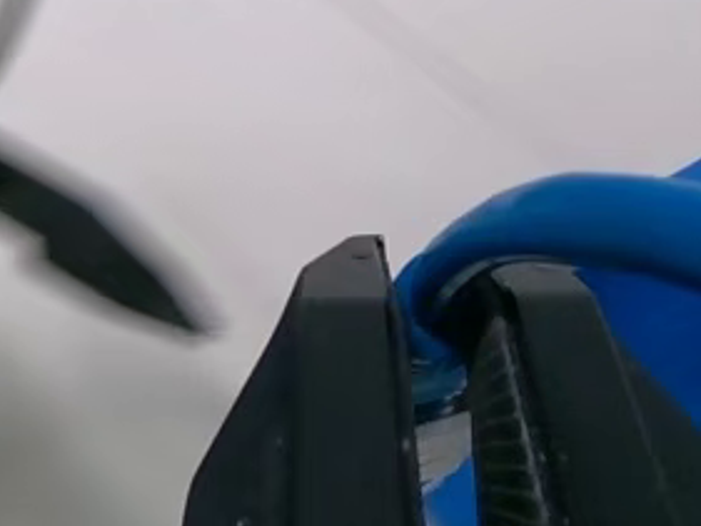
camera to the point at (694, 489) distance pls
Give it in inches. Just the number.
=> 2.6
depth of the point at (520, 297)
Give it in inches. Just the number.
=> 3.1
How much more distant from the viewpoint is the point at (370, 6) than the point at (642, 487)? Give it in inches. Just the number.
=> 14.3
What's the 3D distance the point at (694, 489) to the point at (592, 372)? Give it in inches. Just the number.
=> 0.4
